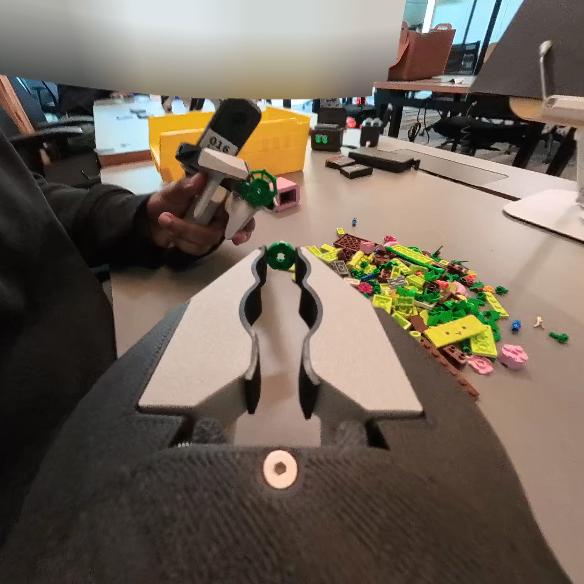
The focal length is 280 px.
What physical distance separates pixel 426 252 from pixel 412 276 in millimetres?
69

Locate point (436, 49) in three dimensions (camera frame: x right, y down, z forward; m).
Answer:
(1.012, -1.720, 1.898)

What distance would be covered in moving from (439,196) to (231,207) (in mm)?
370

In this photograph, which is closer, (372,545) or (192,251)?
(372,545)

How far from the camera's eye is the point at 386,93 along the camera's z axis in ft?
6.827

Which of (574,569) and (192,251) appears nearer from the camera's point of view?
(574,569)

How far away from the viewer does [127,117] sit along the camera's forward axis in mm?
1055

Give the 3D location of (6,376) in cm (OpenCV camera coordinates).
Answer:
(-18.1, 5.1, 17.5)

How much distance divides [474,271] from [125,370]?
34.6 cm

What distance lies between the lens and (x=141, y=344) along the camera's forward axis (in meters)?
0.079

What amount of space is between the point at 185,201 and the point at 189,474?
10.50 inches

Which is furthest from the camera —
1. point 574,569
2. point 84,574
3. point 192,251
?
point 192,251

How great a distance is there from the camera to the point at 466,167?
1.905 ft

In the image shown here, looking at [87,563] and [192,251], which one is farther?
[192,251]

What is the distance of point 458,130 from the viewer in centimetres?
179.2

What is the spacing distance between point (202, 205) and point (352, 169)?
0.401 m

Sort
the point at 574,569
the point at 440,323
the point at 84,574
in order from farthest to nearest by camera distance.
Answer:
1. the point at 440,323
2. the point at 574,569
3. the point at 84,574

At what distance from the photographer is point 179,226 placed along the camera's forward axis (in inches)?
10.63

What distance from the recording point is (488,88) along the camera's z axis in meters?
0.400

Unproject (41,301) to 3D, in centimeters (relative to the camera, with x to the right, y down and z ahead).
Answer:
(-20.1, 0.5, 21.8)

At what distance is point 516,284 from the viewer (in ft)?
0.976

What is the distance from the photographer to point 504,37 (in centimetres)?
38.6
